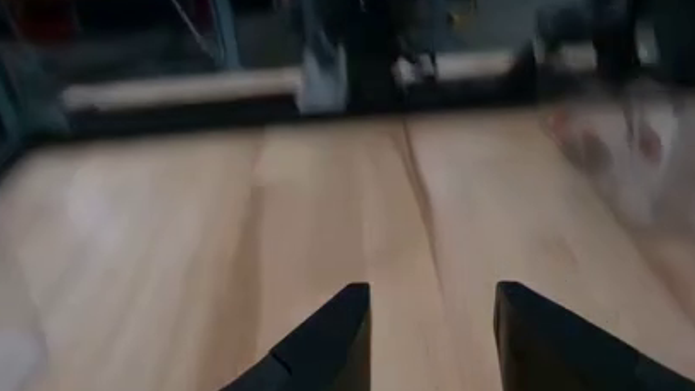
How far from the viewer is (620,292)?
32.7 centimetres

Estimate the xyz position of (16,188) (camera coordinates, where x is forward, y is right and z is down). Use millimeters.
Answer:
(528, -307, -6)

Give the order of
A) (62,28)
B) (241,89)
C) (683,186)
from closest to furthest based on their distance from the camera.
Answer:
(683,186) < (241,89) < (62,28)

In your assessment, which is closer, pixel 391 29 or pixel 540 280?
pixel 540 280

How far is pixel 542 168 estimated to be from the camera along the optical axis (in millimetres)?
471

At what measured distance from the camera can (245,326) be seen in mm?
336

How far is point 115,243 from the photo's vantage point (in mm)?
430

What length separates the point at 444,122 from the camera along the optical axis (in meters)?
0.578

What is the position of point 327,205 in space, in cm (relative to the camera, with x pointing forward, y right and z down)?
(45.0, -1.6, 0.9)

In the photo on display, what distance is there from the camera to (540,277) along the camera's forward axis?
1.140 ft

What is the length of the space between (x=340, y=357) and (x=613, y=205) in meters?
0.390

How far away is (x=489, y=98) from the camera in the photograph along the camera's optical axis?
1.919ft

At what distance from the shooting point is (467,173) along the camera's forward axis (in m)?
0.477

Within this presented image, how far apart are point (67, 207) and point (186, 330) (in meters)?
0.221

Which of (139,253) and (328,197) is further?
(328,197)

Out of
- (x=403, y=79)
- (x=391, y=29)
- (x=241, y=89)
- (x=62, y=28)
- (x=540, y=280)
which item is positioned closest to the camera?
(x=540, y=280)

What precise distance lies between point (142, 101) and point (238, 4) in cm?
273.6

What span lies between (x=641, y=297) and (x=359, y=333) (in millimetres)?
300

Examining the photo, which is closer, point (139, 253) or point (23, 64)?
point (139, 253)

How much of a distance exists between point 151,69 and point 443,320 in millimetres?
3253

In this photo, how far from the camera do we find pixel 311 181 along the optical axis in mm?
487

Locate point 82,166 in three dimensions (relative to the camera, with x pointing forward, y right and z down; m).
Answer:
(0.558, -0.259, -0.028)

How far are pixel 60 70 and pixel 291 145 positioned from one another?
3206 mm
